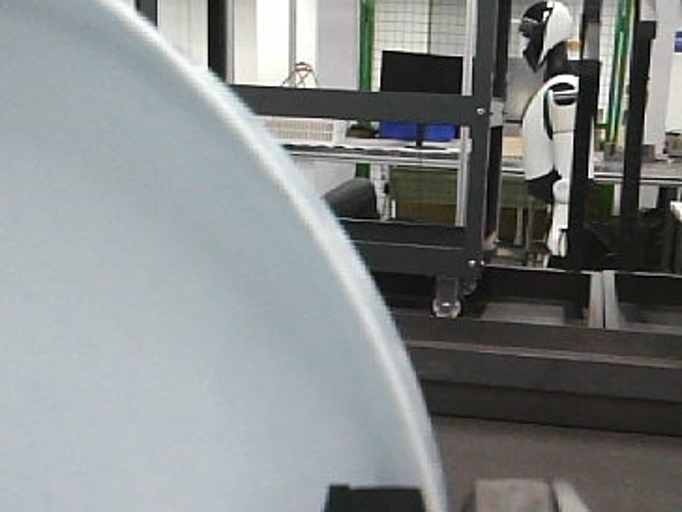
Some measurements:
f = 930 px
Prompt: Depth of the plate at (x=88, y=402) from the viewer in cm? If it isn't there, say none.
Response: 14.8

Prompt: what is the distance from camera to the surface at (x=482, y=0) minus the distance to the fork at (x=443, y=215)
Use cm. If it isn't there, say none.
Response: none

